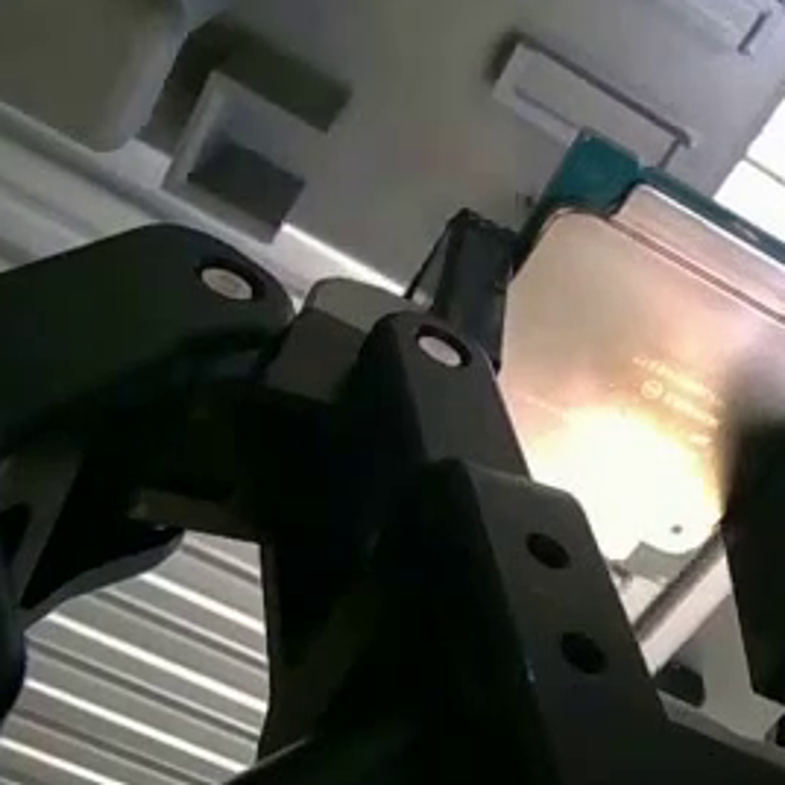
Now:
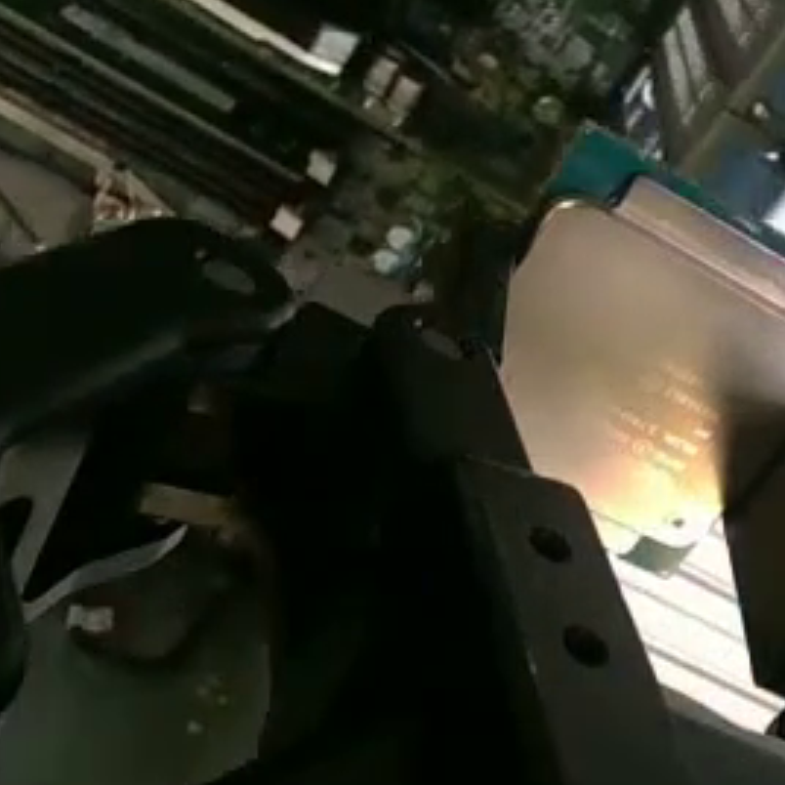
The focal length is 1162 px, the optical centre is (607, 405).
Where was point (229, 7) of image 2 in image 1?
out of view
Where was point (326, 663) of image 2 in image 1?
on the gripper
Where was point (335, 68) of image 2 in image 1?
out of view
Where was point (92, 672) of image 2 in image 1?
out of view
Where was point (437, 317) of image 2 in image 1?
on the gripper
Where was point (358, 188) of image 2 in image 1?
out of view
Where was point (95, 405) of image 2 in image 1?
on the gripper
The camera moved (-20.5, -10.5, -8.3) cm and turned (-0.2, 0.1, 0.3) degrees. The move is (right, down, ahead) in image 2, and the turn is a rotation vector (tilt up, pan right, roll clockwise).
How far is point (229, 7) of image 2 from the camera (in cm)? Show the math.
Same point in image 1: out of view, so can't triangulate
Estimated depth: about 25.3 cm
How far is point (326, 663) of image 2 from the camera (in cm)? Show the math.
Same point in image 1: it moves with the camera, so can't triangulate
Estimated depth: about 9.4 cm
